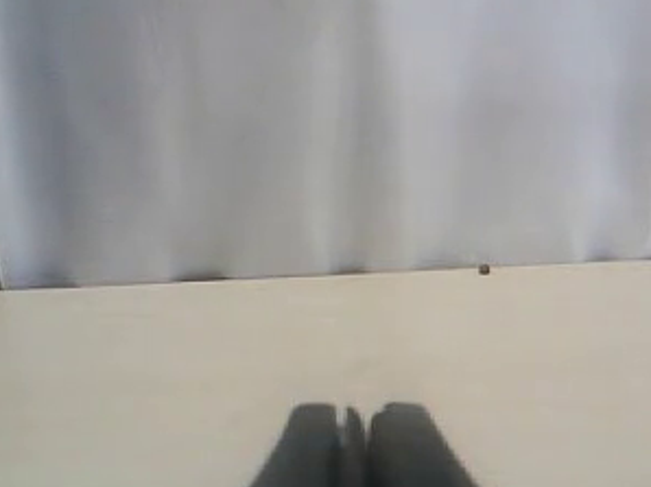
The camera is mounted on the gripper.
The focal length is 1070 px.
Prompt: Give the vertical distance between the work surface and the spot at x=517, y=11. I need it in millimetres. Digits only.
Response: 164

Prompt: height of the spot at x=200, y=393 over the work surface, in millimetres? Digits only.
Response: 0

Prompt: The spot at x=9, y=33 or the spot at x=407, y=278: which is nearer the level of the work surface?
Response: spot at x=407, y=278

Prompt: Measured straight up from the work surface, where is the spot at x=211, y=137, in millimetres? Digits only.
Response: 96

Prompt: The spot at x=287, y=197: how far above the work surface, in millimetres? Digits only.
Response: 55

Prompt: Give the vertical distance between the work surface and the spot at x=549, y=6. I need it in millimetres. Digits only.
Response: 166

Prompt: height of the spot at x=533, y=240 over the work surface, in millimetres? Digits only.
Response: 18

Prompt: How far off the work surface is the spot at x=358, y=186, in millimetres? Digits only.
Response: 61

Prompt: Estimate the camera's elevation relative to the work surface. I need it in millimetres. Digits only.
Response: 287

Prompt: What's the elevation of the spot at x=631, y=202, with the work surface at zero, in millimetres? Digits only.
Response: 41

